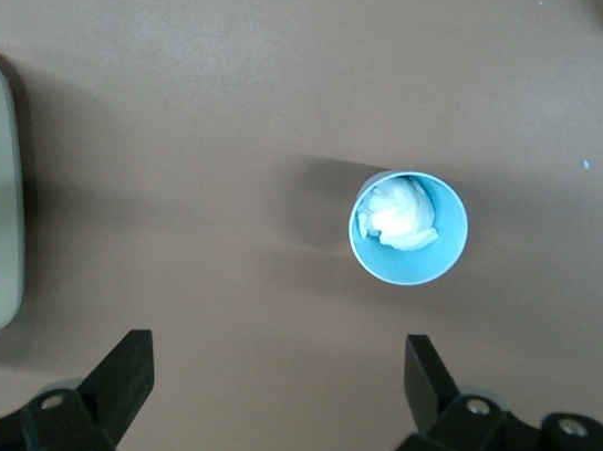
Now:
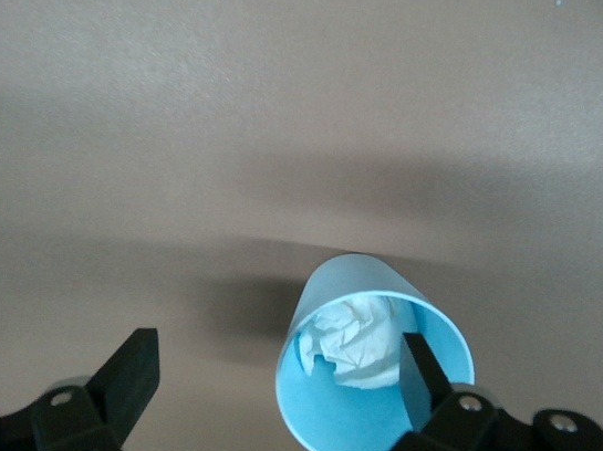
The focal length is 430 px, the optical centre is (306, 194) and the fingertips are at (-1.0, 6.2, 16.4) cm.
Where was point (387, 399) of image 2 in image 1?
[413, 256]
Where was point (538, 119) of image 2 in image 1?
[523, 83]
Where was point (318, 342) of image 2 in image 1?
[370, 217]
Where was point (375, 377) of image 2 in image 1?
[406, 237]
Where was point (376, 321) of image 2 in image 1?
[408, 205]
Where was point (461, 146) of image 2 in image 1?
[471, 99]
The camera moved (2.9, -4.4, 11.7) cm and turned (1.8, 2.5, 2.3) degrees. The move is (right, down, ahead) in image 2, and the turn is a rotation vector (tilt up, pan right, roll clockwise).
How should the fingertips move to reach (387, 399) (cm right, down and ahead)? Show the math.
Match in image 1: (413, 256)
Lens distortion: small
Without the rotation = (413, 256) rotated by (-1.8, -2.5, -2.3) degrees = (396, 265)
Shift in y = 265 - 399 = -134 px
Pixels from centre = 265 - 194 = 71 px
Depth = (focal length · move down - pixels from centre · move ahead) / shift = (430 · (-4.4) - 71 · 11.7) / (-134) = (-1892 - 830.7) / (-134) = -2722.7 / (-134) = 20.3 cm
Right of the camera = (x - centre x) · depth / focal length = (387 - 306) · 20.3 / 430 = 3.8 cm
Down from the camera = (y - centre y) · depth / focal length = (399 - 194) · 20.3 / 430 = 9.7 cm
From the fingertips = (right, down, depth) - fingertips = (3.8, 9.7, 20.3) - (-1.0, 6.2, 16.4) = (4.8, 3.5, 3.9) cm
Would closing now pinch that exact spot? no
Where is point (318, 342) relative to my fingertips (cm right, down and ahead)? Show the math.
Match in image 1: (370, 217)
Lens distortion: small
Without the rotation = (370, 217) rotated by (-1.8, -2.5, -2.3) degrees = (352, 228)
Shift in y = 228 - 342 = -114 px
Pixels from centre = 228 - 194 = 34 px
Depth = (focal length · move down - pixels from centre · move ahead) / shift = (430 · (-4.4) - 34 · 11.7) / (-114) = (-1892 - 397.8) / (-114) = -2289.8 / (-114) = 20.1 cm
Right of the camera = (x - centre x) · depth / focal length = (318 - 306) · 20.1 / 430 = 0.6 cm
Down from the camera = (y - centre y) · depth / focal length = (342 - 194) · 20.1 / 430 = 6.9 cm
From the fingertips = (right, down, depth) - fingertips = (0.6, 6.9, 20.1) - (-1.0, 6.2, 16.4) = (1.6, 0.7, 3.7) cm
Would closing now pinch that exact spot? no
